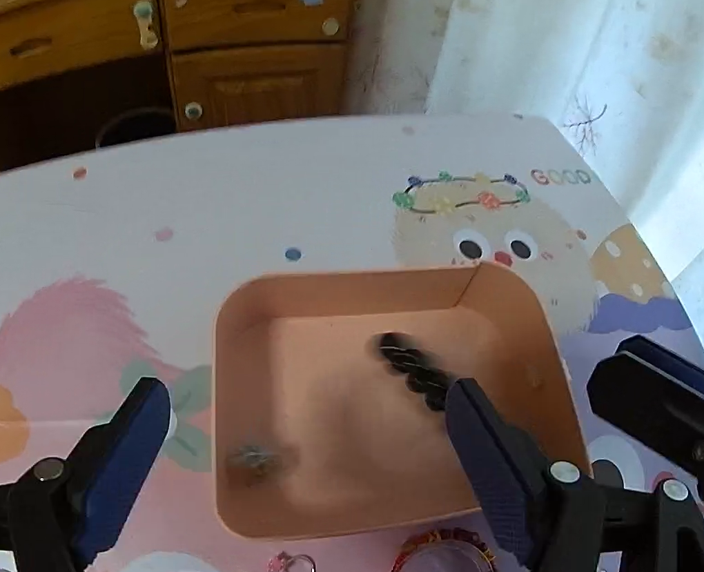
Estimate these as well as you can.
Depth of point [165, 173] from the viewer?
Depth: 12.0 in.
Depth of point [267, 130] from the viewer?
Depth: 13.7 in.
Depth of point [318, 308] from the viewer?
Depth: 9.6 in.
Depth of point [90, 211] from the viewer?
Depth: 10.8 in.
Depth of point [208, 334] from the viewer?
Depth: 9.4 in.
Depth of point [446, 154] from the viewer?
Depth: 14.3 in.
